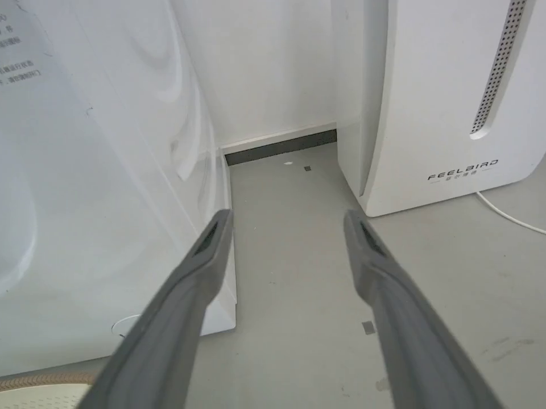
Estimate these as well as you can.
Hey, which is nearer the camera, the white appliance at pixel x=432, y=103 or point x=81, y=42?
Point x=81, y=42
distance from camera to point x=161, y=324 in centimeters?
6.5 centimetres
How far away does point x=318, y=212 sit from the point where this was shot in centimeters?
65.3 centimetres
